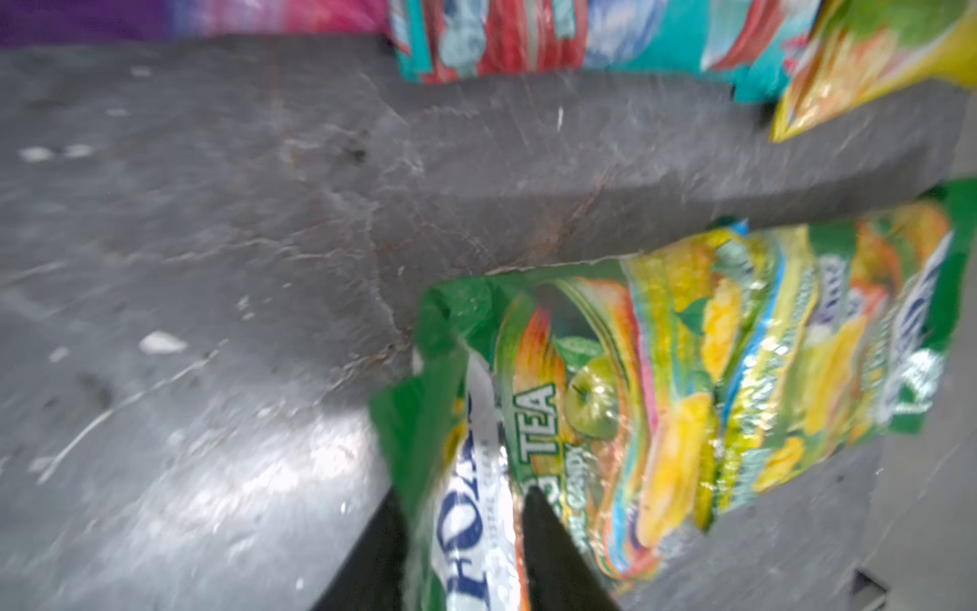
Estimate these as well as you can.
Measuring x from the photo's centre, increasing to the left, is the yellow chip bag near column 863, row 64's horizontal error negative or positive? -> negative
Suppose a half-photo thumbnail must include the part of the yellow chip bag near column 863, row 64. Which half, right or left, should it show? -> right
